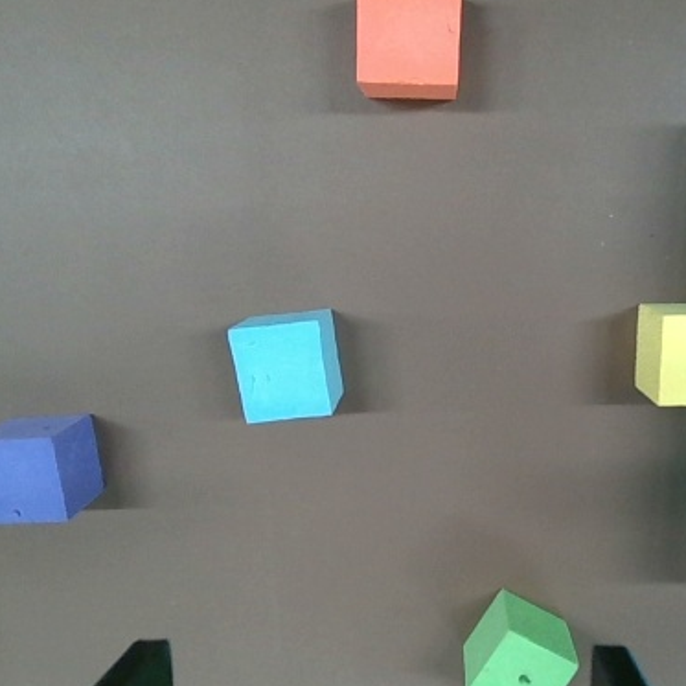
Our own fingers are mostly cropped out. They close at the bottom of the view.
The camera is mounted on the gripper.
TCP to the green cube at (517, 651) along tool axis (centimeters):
32.5
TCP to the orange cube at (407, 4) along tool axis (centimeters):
26.8
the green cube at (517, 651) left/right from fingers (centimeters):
right: 7.3
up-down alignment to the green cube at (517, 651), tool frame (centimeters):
down: 15.7
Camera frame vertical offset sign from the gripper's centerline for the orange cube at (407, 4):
up
